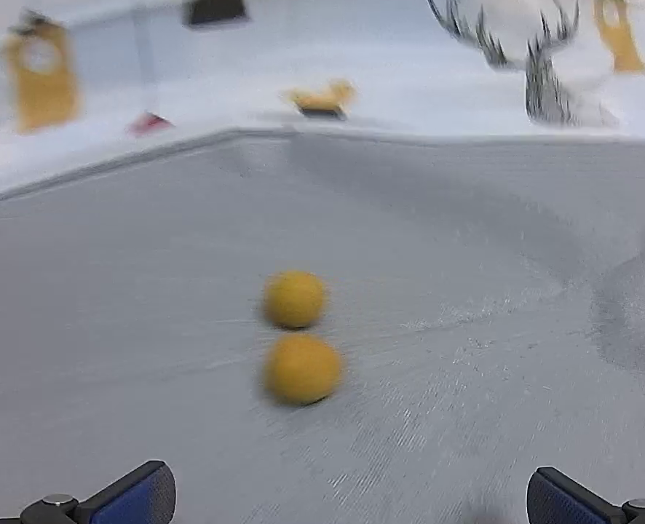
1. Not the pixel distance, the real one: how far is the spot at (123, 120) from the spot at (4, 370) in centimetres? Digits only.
28.8
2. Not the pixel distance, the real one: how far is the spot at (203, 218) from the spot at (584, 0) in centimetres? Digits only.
49.7
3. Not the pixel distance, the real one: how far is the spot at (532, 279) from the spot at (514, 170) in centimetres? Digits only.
13.5
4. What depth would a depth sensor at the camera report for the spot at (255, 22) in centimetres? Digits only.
46.3
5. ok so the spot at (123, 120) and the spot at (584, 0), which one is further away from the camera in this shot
spot at (584, 0)
